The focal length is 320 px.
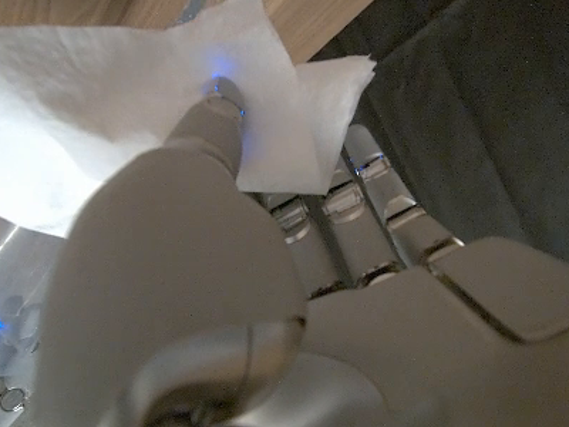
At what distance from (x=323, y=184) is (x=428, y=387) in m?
0.090

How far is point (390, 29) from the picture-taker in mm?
437

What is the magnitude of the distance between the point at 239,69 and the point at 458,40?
380mm

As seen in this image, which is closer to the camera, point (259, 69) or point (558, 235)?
point (259, 69)

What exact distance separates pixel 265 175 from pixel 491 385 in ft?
0.333

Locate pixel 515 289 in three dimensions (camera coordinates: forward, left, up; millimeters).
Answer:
(63, -46, -14)

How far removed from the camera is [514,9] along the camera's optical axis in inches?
14.21

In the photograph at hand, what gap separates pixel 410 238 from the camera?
0.373 feet

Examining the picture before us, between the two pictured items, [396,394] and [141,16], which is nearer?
[396,394]

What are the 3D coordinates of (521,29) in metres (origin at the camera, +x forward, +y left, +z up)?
(0.361, -0.268, 0.191)

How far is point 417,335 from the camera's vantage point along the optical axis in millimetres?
60

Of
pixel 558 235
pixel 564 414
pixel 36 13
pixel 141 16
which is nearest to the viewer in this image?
pixel 564 414

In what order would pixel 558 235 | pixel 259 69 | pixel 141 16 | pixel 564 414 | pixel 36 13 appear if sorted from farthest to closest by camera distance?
pixel 558 235, pixel 141 16, pixel 36 13, pixel 259 69, pixel 564 414

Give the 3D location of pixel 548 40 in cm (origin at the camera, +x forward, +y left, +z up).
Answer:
(35.1, -29.0, 17.4)

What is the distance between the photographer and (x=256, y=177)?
13.4cm

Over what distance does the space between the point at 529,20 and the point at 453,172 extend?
17.2cm

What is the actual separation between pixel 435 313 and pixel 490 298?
11 millimetres

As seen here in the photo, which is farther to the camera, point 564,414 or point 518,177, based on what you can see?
point 518,177

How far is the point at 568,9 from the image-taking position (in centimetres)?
33.7

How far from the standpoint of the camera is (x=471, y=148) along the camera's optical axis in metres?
0.417

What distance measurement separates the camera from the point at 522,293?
0.062 meters

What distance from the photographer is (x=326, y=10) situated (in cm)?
41.0

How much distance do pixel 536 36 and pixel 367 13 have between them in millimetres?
204
